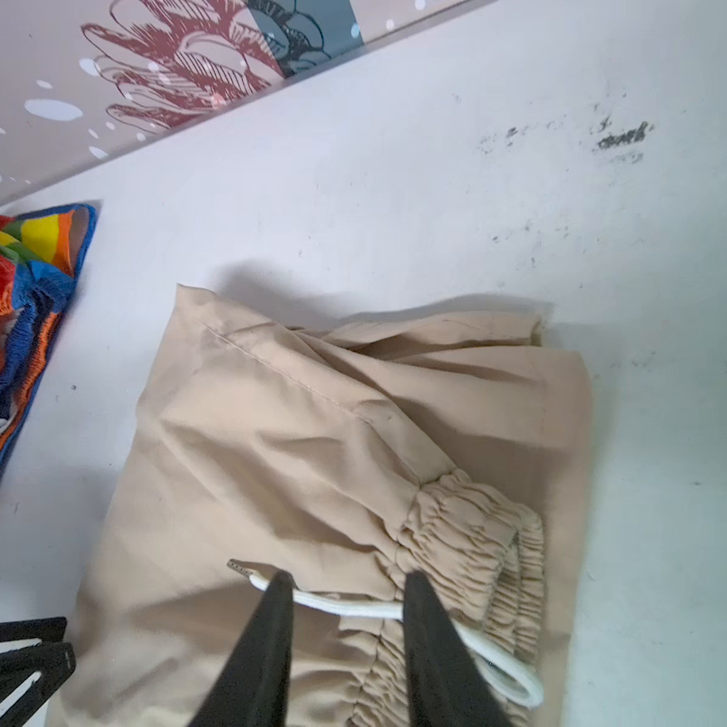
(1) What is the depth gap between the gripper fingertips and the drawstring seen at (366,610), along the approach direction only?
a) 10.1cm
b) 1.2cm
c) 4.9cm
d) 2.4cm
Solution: c
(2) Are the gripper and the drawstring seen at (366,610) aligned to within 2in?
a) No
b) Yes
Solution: a
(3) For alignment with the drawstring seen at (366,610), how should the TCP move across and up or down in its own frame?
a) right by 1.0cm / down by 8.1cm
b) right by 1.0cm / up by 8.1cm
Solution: a
